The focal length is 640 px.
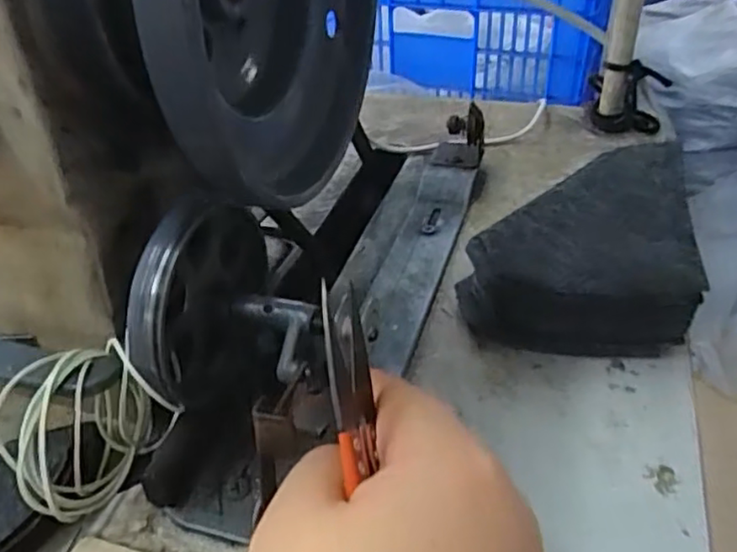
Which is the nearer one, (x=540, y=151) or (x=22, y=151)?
(x=22, y=151)

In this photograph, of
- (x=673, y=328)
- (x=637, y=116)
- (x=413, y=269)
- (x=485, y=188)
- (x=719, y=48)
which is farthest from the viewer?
(x=719, y=48)

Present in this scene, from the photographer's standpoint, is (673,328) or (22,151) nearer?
(22,151)

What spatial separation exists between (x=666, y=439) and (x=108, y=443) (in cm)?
21.5

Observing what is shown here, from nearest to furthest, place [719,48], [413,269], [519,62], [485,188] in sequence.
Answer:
[413,269] → [485,188] → [519,62] → [719,48]

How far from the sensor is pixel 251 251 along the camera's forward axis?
259 mm

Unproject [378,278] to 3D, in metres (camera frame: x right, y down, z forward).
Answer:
(0.005, 0.002, 0.335)

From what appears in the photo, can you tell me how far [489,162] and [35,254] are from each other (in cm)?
28.6

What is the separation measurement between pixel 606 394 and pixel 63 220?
0.22m

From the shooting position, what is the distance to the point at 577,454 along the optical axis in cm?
24.4

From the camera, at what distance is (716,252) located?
1374 mm

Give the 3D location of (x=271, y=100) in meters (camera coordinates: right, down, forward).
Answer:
(-0.034, -0.062, 0.226)

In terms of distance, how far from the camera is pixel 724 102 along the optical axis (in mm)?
1371

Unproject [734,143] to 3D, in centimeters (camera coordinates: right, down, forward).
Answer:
(80.9, -29.3, 142.7)

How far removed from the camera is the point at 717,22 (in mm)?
1450

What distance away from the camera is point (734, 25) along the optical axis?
142.3 centimetres

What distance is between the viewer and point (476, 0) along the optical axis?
0.88 metres

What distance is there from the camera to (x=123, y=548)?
8.73 inches

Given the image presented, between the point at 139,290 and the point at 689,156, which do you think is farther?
the point at 689,156

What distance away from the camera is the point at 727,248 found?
1.38 metres

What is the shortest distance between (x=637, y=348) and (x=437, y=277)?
102 mm

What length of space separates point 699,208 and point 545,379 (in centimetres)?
137.8

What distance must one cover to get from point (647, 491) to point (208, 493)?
0.519 ft
